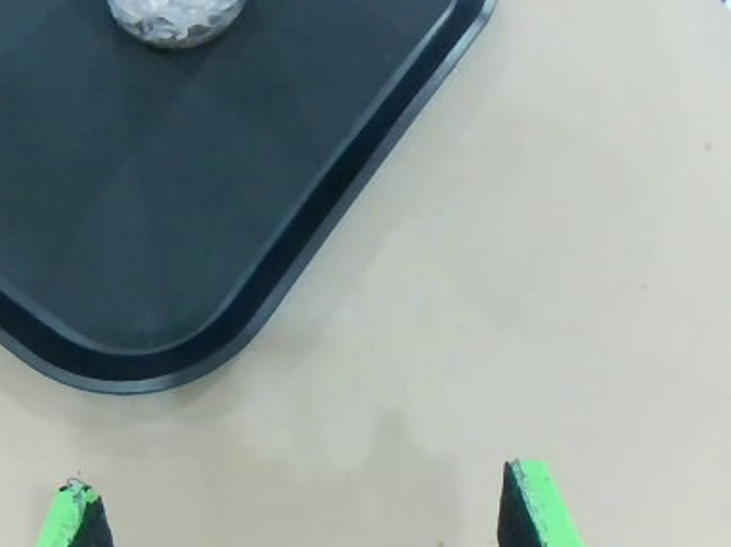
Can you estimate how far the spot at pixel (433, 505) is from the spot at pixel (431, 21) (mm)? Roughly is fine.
196
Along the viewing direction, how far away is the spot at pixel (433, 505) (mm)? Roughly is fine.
252
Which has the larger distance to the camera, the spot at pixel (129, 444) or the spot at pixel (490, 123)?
spot at pixel (490, 123)
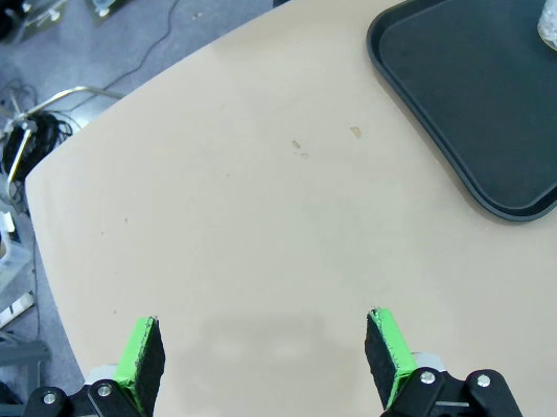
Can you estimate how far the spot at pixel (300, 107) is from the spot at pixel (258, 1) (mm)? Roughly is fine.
1346
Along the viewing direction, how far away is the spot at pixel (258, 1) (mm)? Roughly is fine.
1448
